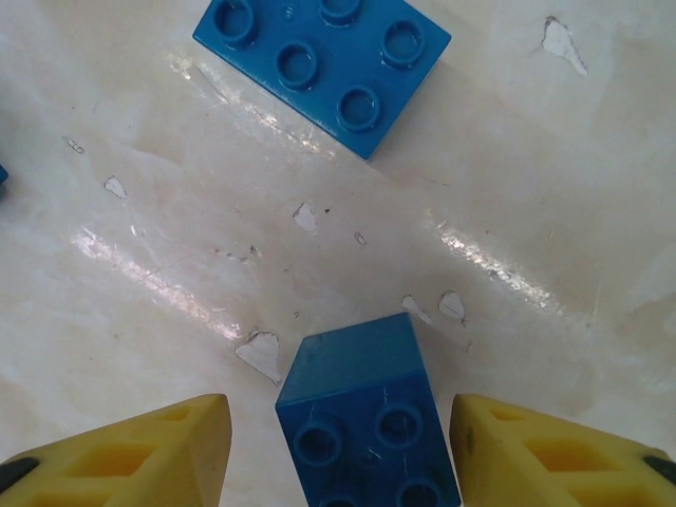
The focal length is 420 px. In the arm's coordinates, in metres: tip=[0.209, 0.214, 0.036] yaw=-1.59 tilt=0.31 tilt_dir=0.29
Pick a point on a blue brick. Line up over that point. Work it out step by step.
Blue brick: pixel (364, 412)
Going straight down, the gripper lands at: (340, 415)
Gap right in the image ≈ 0.006 m
Gap up in the image ≈ 0.006 m
Image right, in the arm's axes = (cos(yaw), sin(yaw)) = (cos(-1.59), sin(-1.59)) = (-0.019, -1.000)
Image up, in the arm's axes = (-sin(yaw), cos(yaw)) = (1.000, -0.019)
Move = gap right × image right + gap up × image up = 0.006 × (-0.019, -1.000) + 0.006 × (1.000, -0.019) = (0.006, -0.006) m
Target = tip + move = (0.209, 0.214) + (0.006, -0.006) = (0.215, 0.208) m
Length of the move = √(0.006² + (-0.006)²) = 0.008 m
Lined up before the move (within 0.02 m)? 0.008 < 0.02, so yes
